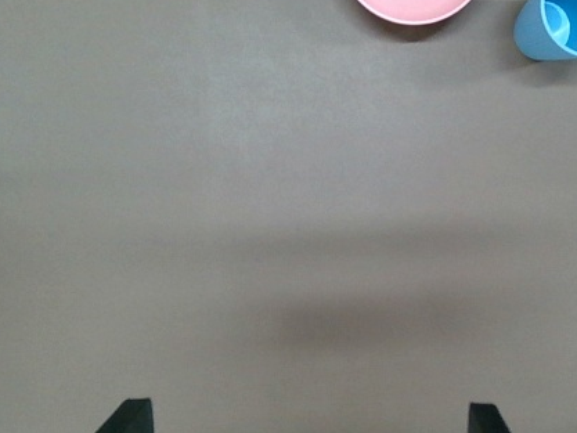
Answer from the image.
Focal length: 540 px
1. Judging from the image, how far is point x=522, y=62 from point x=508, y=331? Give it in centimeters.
27.2 centimeters
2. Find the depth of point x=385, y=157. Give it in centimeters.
52.2 centimeters
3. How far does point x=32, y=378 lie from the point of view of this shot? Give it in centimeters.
58.4 centimeters
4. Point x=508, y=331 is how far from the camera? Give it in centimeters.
53.4 centimeters
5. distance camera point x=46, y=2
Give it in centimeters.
53.2 centimeters
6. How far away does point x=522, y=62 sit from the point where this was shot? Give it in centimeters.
49.8 centimeters
